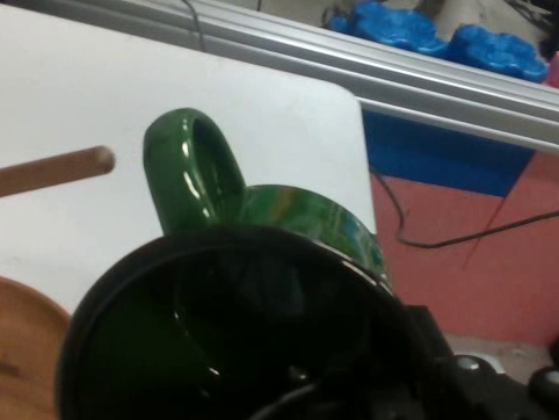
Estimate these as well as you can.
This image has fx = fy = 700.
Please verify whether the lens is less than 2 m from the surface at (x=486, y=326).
yep
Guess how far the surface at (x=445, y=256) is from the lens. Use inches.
43.3 in
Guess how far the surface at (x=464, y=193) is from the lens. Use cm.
101.3 cm
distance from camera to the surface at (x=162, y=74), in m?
0.585 m
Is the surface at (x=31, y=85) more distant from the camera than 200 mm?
yep
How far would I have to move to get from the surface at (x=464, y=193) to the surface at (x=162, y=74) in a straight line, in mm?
569 mm
